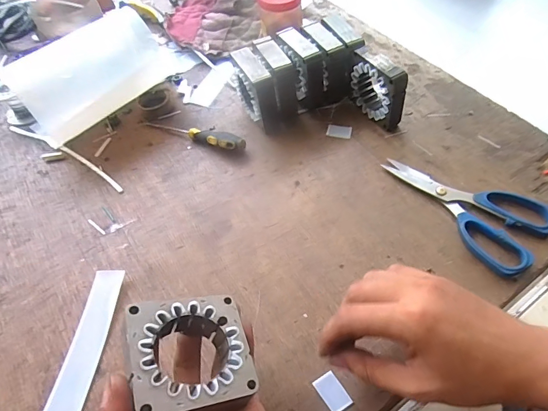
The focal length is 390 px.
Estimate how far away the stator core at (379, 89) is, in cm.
45.8
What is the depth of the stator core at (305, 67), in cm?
48.7
